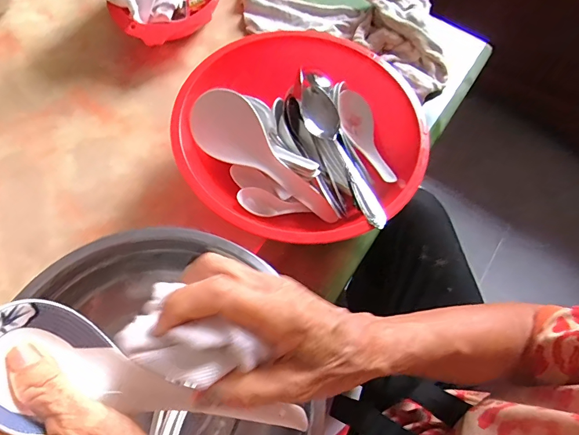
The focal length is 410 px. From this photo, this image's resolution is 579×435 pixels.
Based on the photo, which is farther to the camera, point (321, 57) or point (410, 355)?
point (321, 57)

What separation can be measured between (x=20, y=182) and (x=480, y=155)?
116.3 centimetres

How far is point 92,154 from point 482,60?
0.534 m

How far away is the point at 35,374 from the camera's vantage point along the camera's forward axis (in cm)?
18.5

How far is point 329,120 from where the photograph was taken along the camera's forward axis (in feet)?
1.395

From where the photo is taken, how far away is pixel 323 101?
1.410 ft

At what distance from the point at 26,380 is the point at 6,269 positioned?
271mm

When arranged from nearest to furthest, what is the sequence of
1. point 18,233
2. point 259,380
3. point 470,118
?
point 259,380, point 18,233, point 470,118

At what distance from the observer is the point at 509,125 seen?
1121mm

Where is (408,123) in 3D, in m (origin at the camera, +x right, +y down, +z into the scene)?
(0.126, -0.099, 0.441)

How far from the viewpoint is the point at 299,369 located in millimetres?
216

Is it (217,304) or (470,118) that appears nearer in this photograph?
(217,304)

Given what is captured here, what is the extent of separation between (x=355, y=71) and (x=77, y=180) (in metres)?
0.333

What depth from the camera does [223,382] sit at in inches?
7.91

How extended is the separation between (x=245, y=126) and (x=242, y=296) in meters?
0.252

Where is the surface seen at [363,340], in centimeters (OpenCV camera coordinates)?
(4.3, 7.2, 23.5)

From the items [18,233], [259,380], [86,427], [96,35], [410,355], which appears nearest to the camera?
[86,427]

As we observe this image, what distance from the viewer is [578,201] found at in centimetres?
122.0

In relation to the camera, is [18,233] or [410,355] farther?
[18,233]

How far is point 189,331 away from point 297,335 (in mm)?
55

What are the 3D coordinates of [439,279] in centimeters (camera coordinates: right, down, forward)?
(18.3, 7.6, 49.8)

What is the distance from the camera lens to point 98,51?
0.523 meters

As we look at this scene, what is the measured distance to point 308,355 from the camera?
0.701 ft
